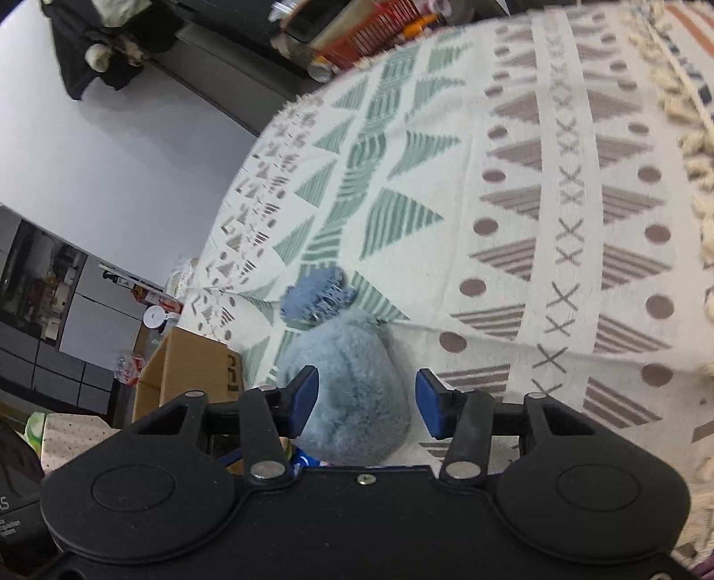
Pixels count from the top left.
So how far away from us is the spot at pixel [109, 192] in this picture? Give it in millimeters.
1063
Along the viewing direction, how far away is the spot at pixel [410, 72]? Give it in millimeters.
356
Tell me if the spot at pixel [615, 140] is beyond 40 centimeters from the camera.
No
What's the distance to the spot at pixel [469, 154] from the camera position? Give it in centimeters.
25
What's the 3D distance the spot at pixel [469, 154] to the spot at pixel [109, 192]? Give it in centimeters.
148
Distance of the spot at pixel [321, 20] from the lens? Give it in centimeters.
40
